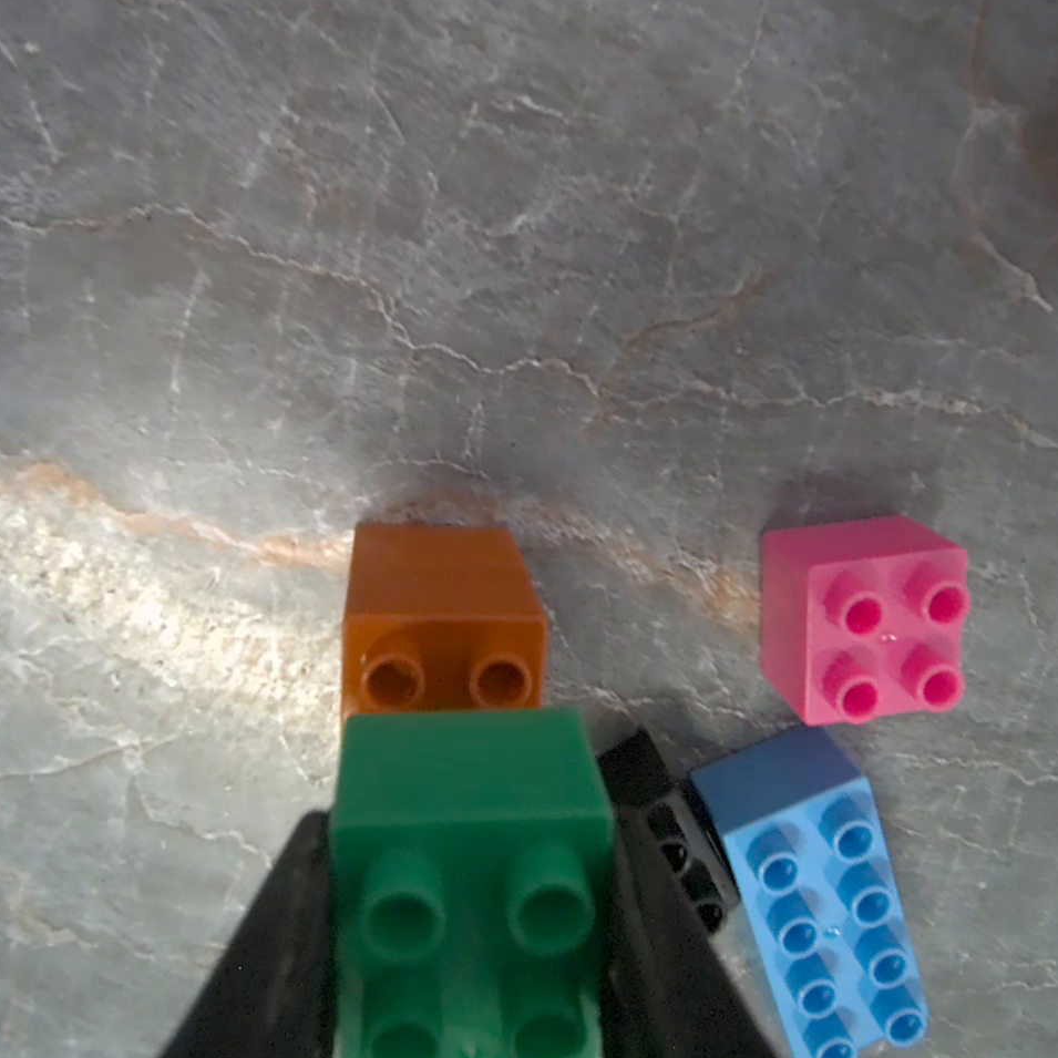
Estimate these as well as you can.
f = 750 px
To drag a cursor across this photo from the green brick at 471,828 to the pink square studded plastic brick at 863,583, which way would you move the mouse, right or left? right
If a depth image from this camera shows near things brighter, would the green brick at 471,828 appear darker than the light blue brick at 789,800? no
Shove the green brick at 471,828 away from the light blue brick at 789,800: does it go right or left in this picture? left
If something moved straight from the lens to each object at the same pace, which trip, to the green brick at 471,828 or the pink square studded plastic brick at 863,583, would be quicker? the green brick
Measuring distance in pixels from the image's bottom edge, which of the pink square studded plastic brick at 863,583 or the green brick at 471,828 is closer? the green brick
